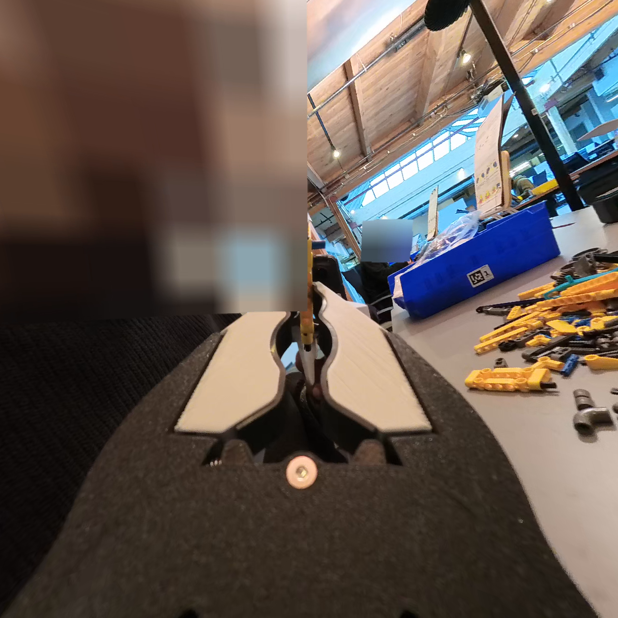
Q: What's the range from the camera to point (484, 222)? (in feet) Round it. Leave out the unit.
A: 4
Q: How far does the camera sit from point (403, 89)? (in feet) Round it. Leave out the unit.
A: 15
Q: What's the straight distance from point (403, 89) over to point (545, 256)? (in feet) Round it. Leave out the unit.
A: 19
